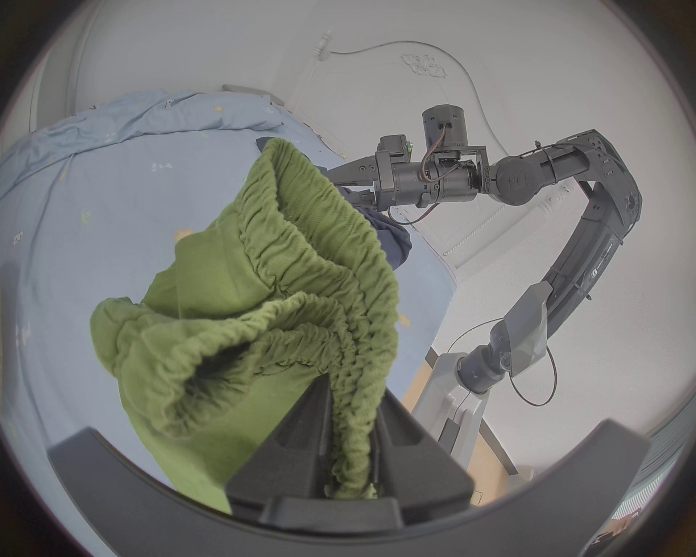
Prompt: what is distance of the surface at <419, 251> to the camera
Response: 24.9 inches

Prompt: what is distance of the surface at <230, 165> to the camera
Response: 15.2 inches

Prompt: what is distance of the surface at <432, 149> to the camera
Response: 7.3 inches

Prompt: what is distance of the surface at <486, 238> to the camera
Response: 23.3 inches

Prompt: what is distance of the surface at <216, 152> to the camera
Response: 15.3 inches

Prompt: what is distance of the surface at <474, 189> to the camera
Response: 8.0 inches

